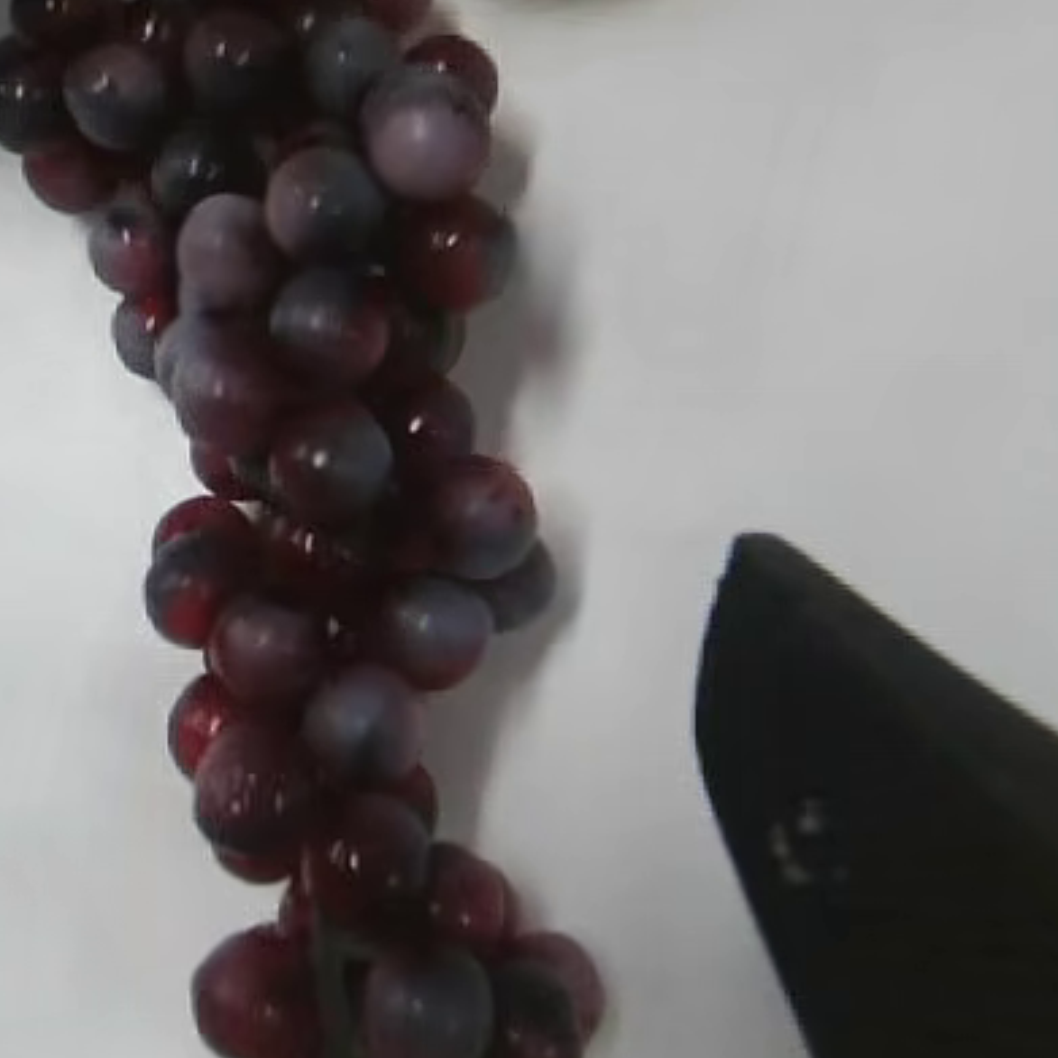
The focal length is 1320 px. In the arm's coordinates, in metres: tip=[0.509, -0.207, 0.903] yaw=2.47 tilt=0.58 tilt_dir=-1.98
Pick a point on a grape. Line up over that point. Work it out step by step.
Grape: pixel (304, 458)
Spot straight below the gripper: (409, 612)
Offset right in the image ~ -0.014 m
Offset up in the image ~ 0.024 m
Image right, in the arm's axes = (cos(yaw), sin(yaw)) = (cos(2.47), sin(2.47)) = (-0.783, 0.622)
Image up, in the arm's axes = (-sin(yaw), cos(yaw)) = (-0.622, -0.783)
Move = offset right * image right + offset up * image up = -0.014 * (-0.783, 0.622) + 0.024 * (-0.622, -0.783) = (-0.004, -0.028) m
New position = tip + move = (0.509, -0.207) + (-0.004, -0.028) = (0.505, -0.235) m
Distance to move = sqrt((-0.004)**2 + (-0.028)**2) = 0.028 m
Lined up already (within 0.02 m)? 0.028 >= 0.02, so no
